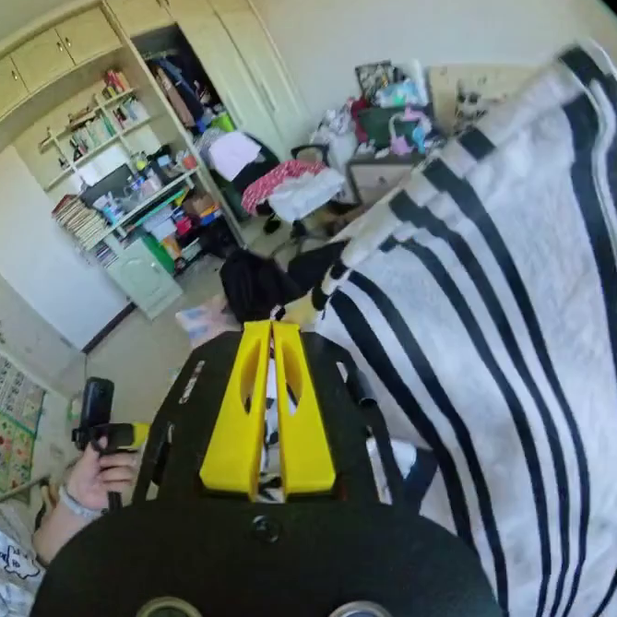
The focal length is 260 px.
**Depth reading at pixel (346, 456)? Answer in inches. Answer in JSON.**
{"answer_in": 2.5}

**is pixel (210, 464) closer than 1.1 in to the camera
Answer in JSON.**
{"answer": false}

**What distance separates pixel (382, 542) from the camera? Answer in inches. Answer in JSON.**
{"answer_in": 1.6}

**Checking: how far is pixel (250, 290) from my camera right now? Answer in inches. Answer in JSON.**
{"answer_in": 29.4}

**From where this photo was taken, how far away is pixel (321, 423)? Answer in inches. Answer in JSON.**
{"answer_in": 2.8}

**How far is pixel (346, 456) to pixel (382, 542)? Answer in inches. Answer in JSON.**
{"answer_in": 1.0}

